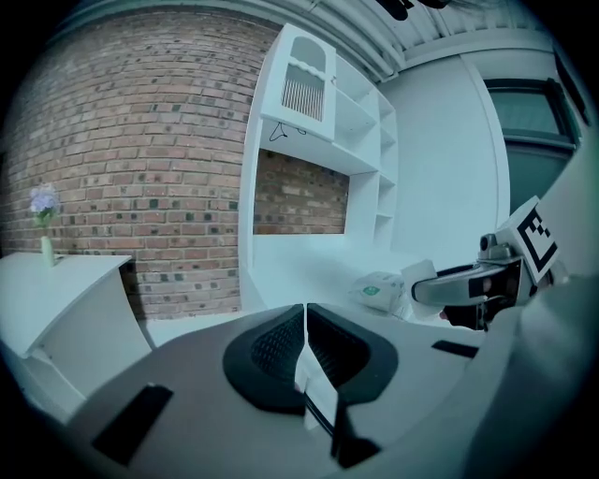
the camera and point (368, 166) more than 40cm apart? yes
Can you tell how far point (200, 152) is from the camera? Roughly is fine. 51cm
Which of point (326, 142) and point (339, 159) is at the front, depth-wise? point (326, 142)
Given point (294, 157) and point (175, 265), return the one closer to the camera. point (175, 265)
what is distance between point (175, 265) and point (368, 166)
Roughly is fine. 111cm
